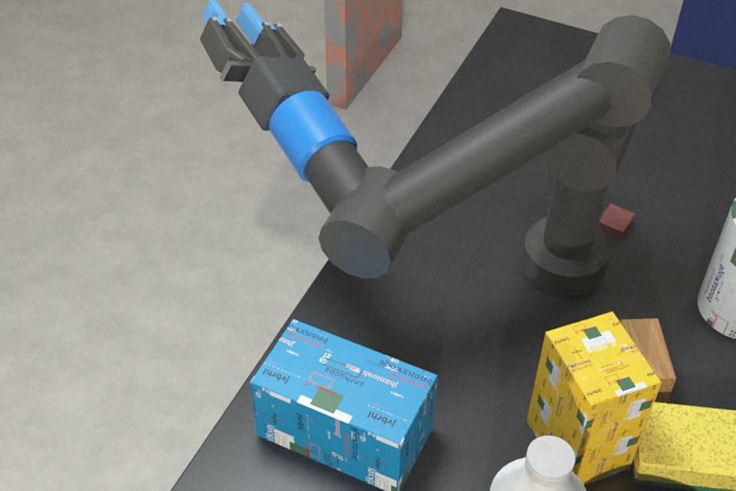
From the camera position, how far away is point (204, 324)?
1800mm

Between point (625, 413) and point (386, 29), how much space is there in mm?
1616

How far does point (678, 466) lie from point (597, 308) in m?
0.192

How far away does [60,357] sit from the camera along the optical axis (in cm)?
175.0

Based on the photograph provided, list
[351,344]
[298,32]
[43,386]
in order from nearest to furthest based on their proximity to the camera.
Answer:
[351,344] → [43,386] → [298,32]

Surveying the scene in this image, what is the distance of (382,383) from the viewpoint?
0.811 m

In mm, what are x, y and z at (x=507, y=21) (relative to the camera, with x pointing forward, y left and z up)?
(1280, -175, 280)

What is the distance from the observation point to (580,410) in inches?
30.07

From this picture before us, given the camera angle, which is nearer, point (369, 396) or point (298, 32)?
point (369, 396)

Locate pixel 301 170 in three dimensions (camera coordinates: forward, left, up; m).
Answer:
(0.849, 0.055, 0.062)

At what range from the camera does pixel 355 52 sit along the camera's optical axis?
213.6 cm

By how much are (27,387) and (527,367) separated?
42.10 inches

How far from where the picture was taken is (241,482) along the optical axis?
838mm

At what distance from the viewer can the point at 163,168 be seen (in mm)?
2072

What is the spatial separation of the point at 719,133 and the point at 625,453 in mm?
466

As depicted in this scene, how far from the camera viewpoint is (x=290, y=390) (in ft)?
2.645
